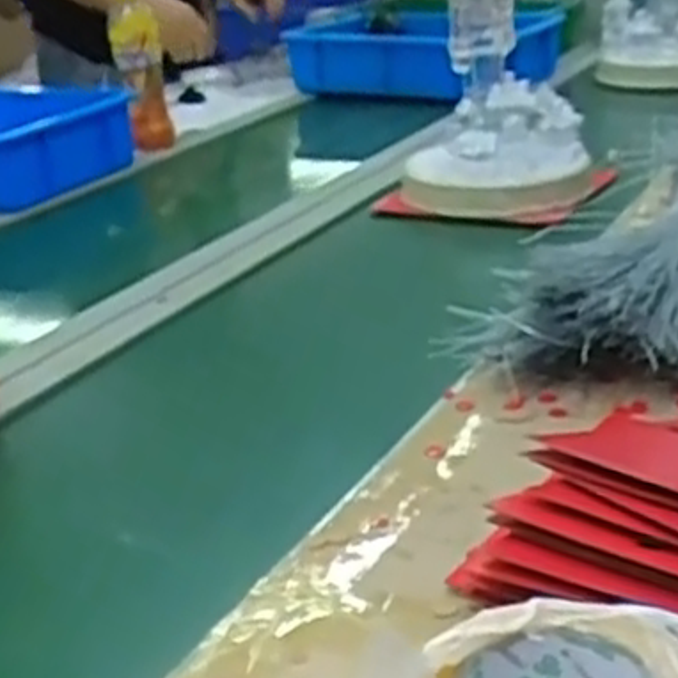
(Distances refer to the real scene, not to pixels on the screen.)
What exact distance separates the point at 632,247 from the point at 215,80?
4.447ft

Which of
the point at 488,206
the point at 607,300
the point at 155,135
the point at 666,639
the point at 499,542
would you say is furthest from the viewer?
the point at 155,135

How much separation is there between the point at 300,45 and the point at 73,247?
70.0cm

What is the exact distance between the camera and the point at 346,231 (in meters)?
1.31

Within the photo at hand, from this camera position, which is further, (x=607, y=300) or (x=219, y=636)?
(x=607, y=300)

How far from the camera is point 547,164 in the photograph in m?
1.25

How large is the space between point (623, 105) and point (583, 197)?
0.69 meters

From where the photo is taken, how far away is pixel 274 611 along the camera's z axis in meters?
0.58

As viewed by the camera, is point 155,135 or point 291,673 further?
point 155,135

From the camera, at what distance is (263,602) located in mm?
581

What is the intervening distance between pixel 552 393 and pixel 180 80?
64.04 inches

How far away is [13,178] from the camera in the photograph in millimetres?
1456

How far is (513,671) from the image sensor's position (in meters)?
0.45

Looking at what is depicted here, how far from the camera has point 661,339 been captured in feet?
2.48

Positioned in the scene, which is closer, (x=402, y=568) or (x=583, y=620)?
(x=583, y=620)

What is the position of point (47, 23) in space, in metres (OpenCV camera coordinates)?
(-0.546, -0.589, 2.252)

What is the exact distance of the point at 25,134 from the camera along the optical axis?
1405mm

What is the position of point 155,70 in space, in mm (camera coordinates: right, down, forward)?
(-256, -377, 1667)

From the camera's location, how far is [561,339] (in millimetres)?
775

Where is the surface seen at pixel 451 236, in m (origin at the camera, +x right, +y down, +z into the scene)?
(0.124, -0.111, 1.245)

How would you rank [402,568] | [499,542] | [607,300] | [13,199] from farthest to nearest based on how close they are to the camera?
[13,199]
[607,300]
[402,568]
[499,542]

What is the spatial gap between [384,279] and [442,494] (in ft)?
2.07

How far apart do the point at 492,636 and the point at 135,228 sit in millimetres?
1238
